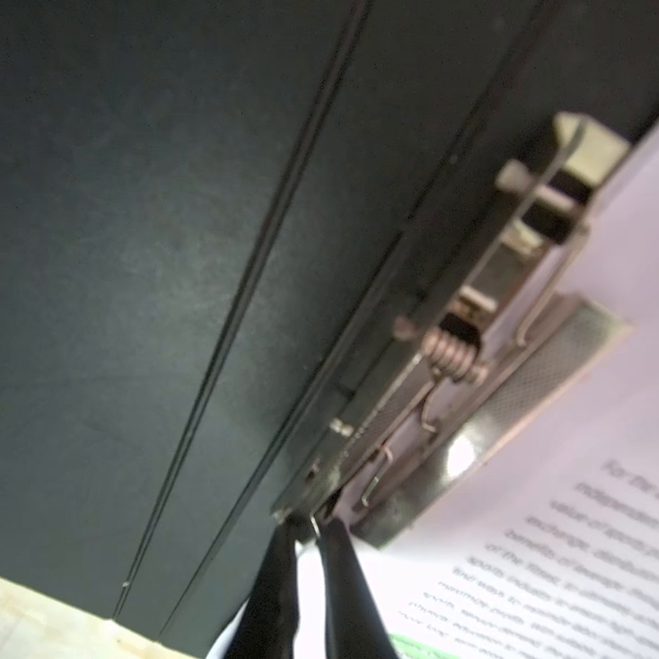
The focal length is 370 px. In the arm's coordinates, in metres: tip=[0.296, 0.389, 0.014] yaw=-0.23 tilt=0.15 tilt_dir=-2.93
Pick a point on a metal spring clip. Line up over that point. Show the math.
Metal spring clip: at (525, 370)
Spot straight below the gripper: (306, 522)
Gap right in the picture ≈ 0.038 m
Gap up in the picture ≈ 0.054 m
Picture right, in the arm's axes = (cos(yaw), sin(yaw)) = (cos(-0.23), sin(-0.23)) = (0.974, -0.228)
Picture up, in the arm's axes = (-sin(yaw), cos(yaw)) = (0.228, 0.974)
Move = gap right × picture right + gap up × picture up = 0.038 × (0.974, -0.228) + 0.054 × (0.228, 0.974) = (0.049, 0.044) m
New position = tip + move = (0.296, 0.389) + (0.049, 0.044) = (0.345, 0.433) m
Distance to move = √(0.049² + 0.044²) = 0.066 m
Already lined up (within 0.02 m)? 0.066 ≥ 0.02, so no
